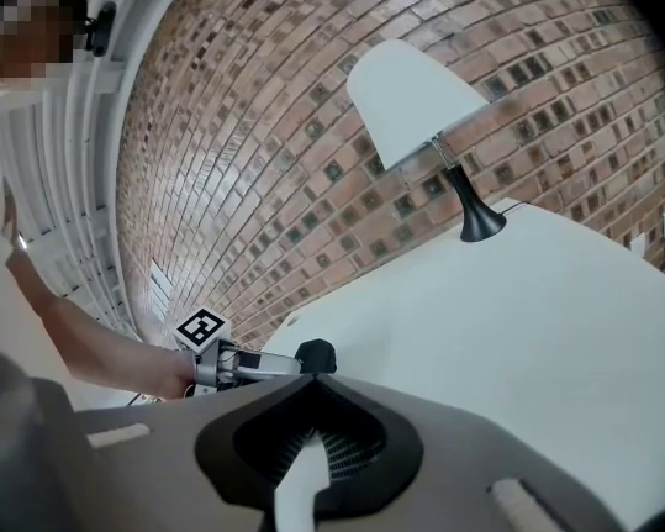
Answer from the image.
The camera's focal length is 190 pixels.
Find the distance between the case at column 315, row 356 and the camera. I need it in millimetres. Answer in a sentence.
The camera is 234 mm from the case at column 315, row 356.
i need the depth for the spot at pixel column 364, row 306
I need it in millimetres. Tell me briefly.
About 394 mm from the camera.
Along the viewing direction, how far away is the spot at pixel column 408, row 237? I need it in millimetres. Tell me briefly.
Roughly 477 mm.
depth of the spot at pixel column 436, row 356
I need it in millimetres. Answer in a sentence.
It's roughly 181 mm from the lens.
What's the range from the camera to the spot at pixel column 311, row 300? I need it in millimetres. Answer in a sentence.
Its depth is about 685 mm.
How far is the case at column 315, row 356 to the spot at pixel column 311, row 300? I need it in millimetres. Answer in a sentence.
I'd say 455 mm.
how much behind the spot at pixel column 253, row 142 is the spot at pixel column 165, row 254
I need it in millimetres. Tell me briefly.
About 457 mm.
